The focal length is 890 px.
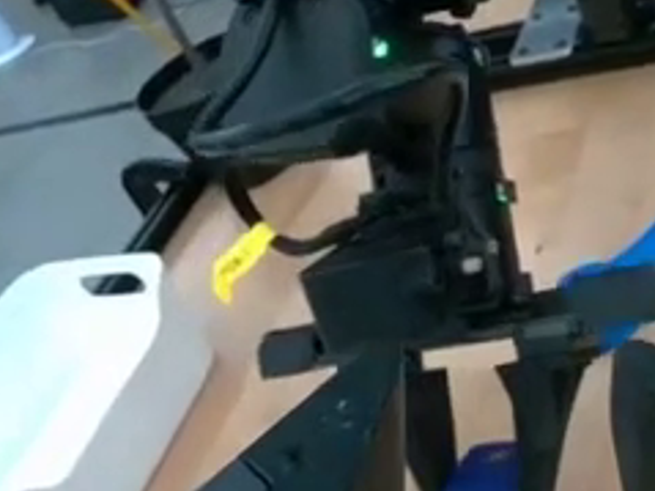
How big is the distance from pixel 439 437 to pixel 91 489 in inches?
8.60

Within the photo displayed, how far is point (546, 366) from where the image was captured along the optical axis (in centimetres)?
32.4

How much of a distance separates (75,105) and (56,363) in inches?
136.33

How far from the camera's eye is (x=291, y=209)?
2.313 feet

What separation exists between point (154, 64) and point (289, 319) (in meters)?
3.469

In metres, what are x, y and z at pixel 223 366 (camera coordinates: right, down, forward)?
(-0.066, 0.079, 0.596)

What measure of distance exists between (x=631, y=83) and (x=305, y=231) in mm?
265

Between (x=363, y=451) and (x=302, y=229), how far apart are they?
23.79 inches

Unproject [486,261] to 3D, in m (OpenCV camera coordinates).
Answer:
(0.060, 0.006, 0.329)

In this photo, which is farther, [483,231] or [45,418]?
[45,418]

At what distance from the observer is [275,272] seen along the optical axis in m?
0.652

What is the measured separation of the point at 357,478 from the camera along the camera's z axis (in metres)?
0.070

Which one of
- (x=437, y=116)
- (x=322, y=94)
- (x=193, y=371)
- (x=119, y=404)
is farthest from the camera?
(x=193, y=371)

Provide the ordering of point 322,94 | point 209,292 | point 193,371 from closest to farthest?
point 322,94, point 193,371, point 209,292

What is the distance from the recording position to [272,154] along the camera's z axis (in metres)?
0.310

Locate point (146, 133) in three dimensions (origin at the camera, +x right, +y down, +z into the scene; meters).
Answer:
(-0.649, -0.412, 3.339)

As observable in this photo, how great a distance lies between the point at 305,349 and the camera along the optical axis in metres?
0.378

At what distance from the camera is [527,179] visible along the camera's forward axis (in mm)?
596

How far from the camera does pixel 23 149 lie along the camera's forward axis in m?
3.771

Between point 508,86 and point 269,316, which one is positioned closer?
point 269,316

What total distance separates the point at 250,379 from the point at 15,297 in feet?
0.575

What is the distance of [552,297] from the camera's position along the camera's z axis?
1.061 ft

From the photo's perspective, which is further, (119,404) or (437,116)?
(119,404)
